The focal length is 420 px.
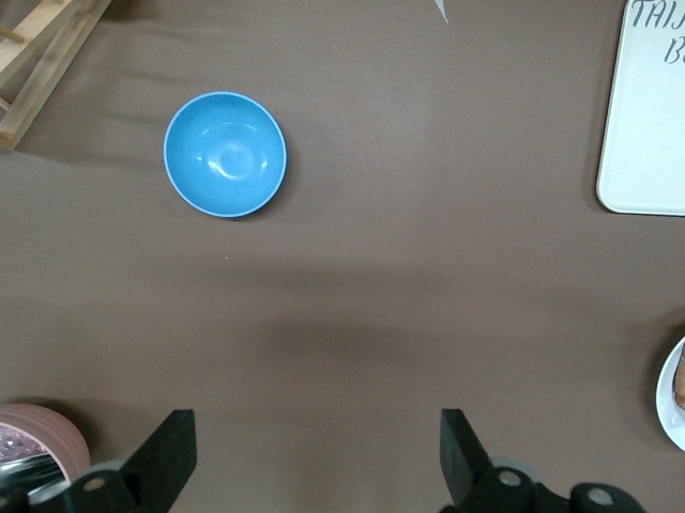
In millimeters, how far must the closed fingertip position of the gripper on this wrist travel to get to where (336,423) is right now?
437

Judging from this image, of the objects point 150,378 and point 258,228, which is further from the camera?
point 150,378

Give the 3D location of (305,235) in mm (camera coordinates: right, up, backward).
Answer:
(-51, 32, -523)

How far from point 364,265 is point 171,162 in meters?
0.257

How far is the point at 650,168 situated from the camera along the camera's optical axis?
51.0 centimetres

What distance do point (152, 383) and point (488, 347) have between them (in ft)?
1.491

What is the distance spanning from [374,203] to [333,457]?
0.358 metres

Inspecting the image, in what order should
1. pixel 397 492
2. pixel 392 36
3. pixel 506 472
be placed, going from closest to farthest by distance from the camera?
pixel 506 472, pixel 392 36, pixel 397 492

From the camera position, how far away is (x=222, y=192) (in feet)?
1.622

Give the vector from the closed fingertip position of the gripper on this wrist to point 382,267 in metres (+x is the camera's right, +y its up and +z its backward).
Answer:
(0.057, 0.054, -0.367)

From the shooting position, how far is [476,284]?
0.537 metres

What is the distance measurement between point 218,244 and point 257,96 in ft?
0.610

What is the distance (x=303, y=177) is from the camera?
510 mm

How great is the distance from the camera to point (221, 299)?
0.537m

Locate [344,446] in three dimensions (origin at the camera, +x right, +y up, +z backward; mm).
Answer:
(-3, -259, -576)

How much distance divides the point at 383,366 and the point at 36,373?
467 millimetres

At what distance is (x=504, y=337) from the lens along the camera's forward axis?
0.550m

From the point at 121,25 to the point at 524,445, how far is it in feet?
2.451

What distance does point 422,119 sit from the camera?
0.499 m

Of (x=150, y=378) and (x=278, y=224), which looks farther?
(x=150, y=378)

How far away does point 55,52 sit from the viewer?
1.530ft

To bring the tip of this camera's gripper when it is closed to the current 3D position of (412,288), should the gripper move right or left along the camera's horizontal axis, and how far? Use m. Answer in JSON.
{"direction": "right", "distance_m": 0.096}

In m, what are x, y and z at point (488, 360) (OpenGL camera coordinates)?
(0.192, -0.134, -0.556)

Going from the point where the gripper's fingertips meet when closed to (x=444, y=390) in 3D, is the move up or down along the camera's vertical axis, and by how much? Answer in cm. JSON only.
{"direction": "down", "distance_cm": 11.4}

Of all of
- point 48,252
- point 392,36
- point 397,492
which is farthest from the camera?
point 397,492

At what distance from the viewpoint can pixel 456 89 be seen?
0.493 metres

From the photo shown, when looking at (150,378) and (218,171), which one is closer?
(218,171)
